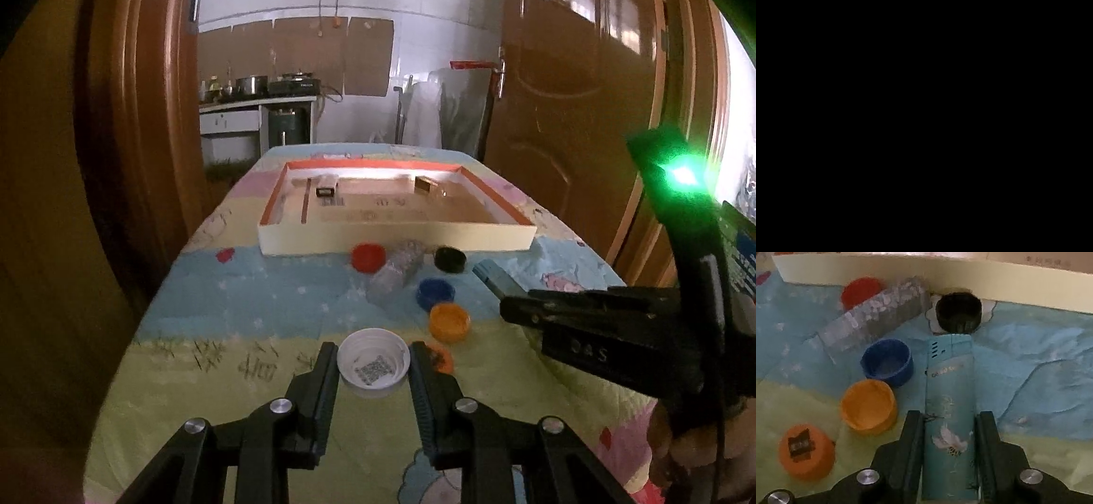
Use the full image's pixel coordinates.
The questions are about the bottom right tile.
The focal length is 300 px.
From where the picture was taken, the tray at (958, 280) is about 8.1 in away.
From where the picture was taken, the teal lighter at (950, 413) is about 4.8 in away.
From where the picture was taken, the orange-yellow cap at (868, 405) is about 6.0 in away.
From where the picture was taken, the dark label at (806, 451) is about 5.2 in away.
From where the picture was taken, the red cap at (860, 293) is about 8.5 in away.
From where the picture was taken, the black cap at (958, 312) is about 7.7 in away.
